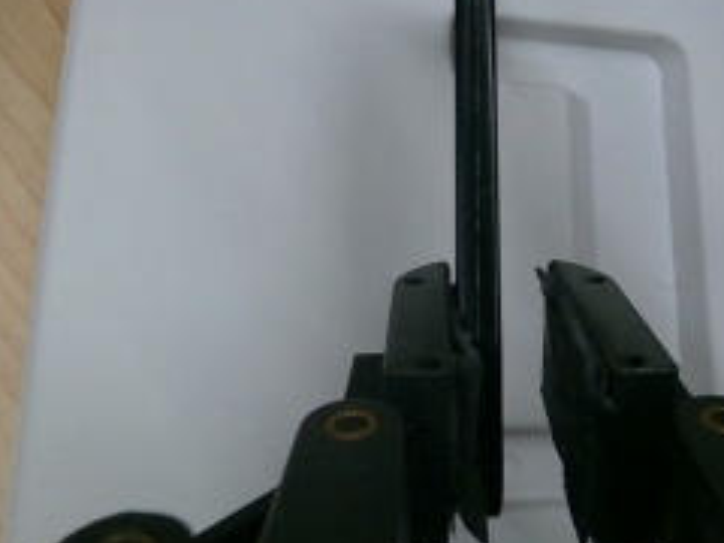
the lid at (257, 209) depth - 14.3 cm
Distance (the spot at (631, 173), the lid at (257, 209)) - 8.8 cm
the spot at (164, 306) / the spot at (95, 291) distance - 1.4 cm
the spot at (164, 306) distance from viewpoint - 13.8 cm
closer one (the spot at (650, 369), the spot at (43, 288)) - the spot at (650, 369)
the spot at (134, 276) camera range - 13.9 cm
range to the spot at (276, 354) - 13.4 cm
